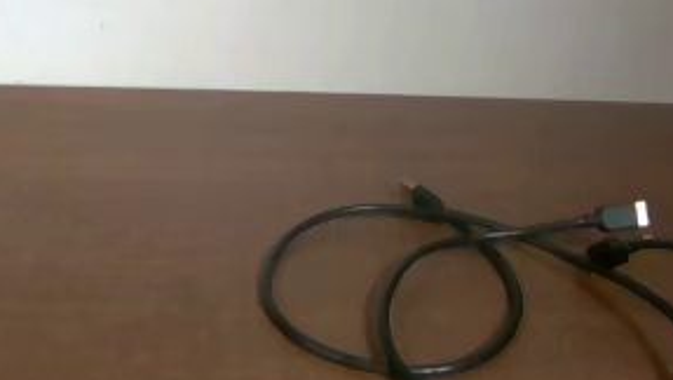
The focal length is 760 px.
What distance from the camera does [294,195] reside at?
48.7cm

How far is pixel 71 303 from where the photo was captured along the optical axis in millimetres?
371

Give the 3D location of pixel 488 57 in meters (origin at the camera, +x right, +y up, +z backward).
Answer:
(0.121, 0.107, -0.637)

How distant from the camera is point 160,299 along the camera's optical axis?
1.257 feet

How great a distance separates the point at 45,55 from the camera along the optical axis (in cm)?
58.7

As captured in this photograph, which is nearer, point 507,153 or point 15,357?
point 15,357

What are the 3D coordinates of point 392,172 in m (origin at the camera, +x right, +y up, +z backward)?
(0.036, 0.012, -0.525)

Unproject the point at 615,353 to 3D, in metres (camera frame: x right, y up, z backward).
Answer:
(0.134, -0.079, -0.387)

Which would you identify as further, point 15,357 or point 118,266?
point 118,266

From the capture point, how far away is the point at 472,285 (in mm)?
423

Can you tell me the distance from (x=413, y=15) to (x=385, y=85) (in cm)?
6.2

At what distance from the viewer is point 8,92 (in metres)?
0.58

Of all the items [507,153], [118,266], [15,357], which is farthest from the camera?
[507,153]

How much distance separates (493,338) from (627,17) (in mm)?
359

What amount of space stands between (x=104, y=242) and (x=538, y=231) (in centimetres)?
25.1

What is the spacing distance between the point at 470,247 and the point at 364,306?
90mm

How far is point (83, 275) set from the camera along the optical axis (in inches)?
15.49

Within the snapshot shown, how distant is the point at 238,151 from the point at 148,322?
0.19m

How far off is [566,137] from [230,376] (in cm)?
36.1

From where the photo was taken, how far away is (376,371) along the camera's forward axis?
35.4cm

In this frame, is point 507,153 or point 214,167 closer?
point 214,167

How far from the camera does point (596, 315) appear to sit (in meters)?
0.41

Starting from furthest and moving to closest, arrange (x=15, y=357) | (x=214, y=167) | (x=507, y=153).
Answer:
(x=507, y=153) > (x=214, y=167) > (x=15, y=357)
